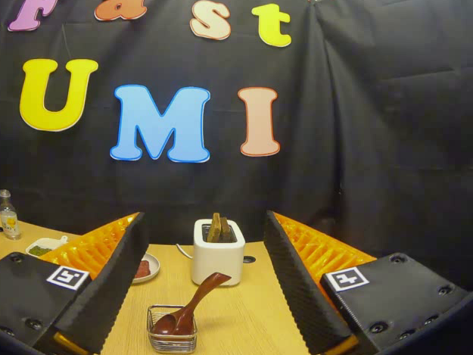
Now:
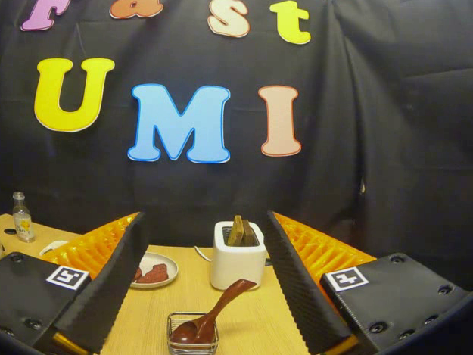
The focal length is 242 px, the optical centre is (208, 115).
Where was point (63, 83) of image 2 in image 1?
[48, 84]
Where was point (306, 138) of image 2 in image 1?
[285, 139]
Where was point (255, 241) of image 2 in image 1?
[232, 238]
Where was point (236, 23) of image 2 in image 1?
[218, 26]
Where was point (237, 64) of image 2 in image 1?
[218, 66]
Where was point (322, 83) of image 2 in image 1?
[302, 85]
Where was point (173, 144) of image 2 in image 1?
[154, 143]
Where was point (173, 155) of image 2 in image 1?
[154, 154]
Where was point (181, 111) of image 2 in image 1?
[162, 112]
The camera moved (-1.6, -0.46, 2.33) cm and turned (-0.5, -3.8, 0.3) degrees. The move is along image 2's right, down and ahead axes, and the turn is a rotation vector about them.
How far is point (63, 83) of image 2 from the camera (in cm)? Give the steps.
In image 1: (48, 84)
Lens distortion: too large to triangulate
Depth by eye: about 83.3 cm
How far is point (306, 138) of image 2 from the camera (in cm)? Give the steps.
In image 1: (285, 139)
Lens distortion: too large to triangulate
Depth by eye: about 92.8 cm
